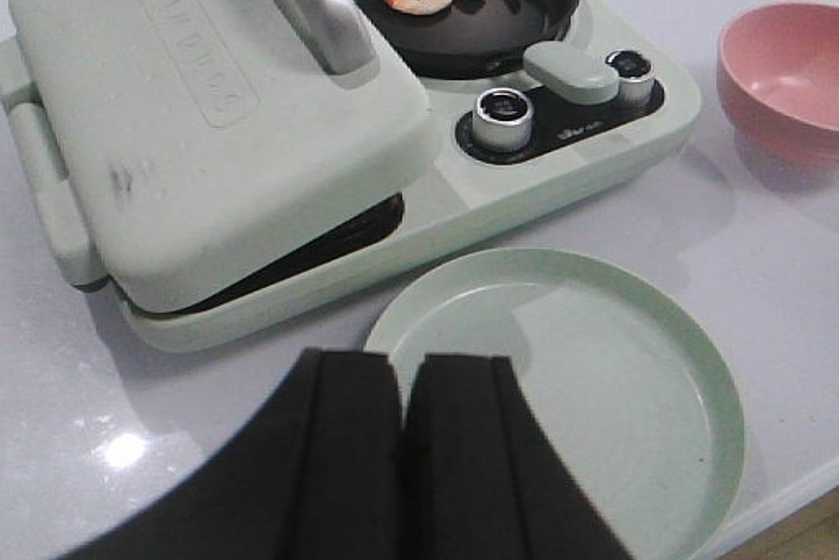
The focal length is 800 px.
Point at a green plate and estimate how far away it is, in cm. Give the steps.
Location: (627, 383)
Edges: (435, 269), (735, 493)
Size in the image = sqrt((735 - 435)^2 + (493 - 269)^2) = 374 px
Actual size ≈ 17.9 cm
Depth = focal length * actual size / size in the image = 800 * 17.9 / 374 = 38.3 cm
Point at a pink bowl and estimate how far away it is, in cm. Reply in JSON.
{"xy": [820, 81], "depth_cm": 56.0}
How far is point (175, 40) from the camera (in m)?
0.41
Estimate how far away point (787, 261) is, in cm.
47.0
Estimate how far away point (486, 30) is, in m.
0.52
